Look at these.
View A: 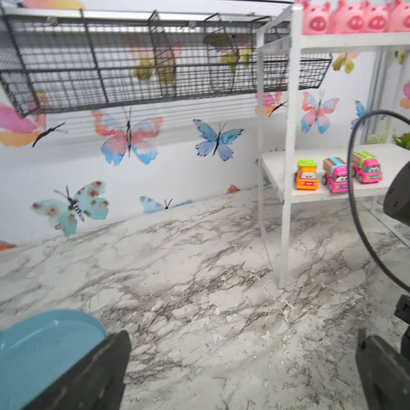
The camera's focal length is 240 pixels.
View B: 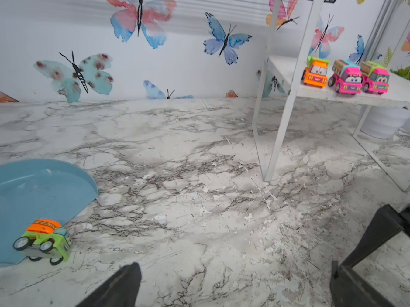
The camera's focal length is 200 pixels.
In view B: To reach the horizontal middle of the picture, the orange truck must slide left.
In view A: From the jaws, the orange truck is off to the right as seen in the photo.
